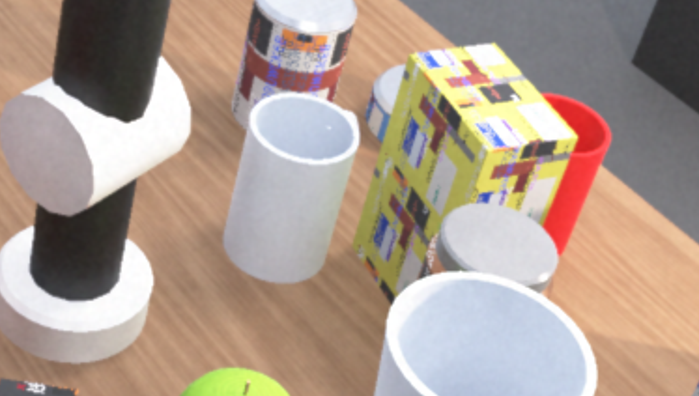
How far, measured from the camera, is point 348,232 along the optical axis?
39.75 inches

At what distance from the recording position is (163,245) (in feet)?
3.141

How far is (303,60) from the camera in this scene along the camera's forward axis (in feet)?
3.327

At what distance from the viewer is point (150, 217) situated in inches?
38.40

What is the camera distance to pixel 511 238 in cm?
81.7

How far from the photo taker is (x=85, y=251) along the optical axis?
2.714 ft

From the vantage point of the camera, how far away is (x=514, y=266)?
0.799 meters

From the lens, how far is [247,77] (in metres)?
1.044

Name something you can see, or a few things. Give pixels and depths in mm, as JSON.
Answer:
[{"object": "mug", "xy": [288, 189], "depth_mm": 904}]
